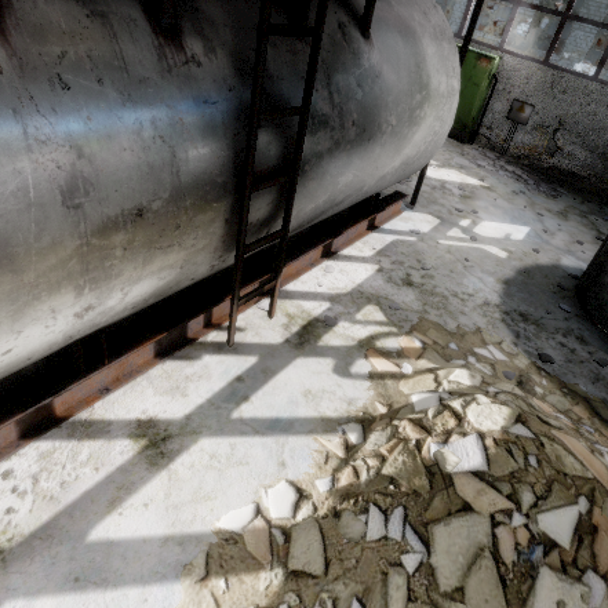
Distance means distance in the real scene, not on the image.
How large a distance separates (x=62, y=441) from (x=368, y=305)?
11.5 feet

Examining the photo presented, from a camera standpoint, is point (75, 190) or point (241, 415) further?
point (241, 415)

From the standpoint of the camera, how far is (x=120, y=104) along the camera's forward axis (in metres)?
2.64

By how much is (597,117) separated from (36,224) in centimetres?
1275

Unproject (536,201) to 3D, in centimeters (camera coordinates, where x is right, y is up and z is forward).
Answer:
(560, 244, 975)

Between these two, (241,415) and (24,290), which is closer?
(24,290)

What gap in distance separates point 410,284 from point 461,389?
90.9 inches

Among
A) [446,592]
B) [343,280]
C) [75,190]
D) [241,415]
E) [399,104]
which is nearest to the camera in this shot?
[75,190]

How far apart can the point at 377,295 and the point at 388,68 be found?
290cm

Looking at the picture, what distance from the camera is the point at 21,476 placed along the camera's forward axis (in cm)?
374

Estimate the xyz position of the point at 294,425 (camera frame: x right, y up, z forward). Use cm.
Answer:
(-6, -111, 435)

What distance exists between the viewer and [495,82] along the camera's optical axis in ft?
36.5

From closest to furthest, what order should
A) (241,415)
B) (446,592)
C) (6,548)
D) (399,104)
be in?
(446,592)
(6,548)
(241,415)
(399,104)

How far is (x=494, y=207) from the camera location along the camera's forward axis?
9052 millimetres

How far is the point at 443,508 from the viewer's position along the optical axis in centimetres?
332

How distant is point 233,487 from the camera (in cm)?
385

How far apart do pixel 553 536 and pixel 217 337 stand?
3539mm

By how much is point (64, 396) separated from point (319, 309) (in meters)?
2.77

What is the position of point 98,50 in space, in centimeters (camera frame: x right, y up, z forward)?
(-115, 145, 251)

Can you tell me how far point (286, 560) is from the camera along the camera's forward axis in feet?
11.2

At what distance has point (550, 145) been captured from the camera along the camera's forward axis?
11.2 meters

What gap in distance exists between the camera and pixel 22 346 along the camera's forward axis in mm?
3072

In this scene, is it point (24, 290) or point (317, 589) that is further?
point (317, 589)
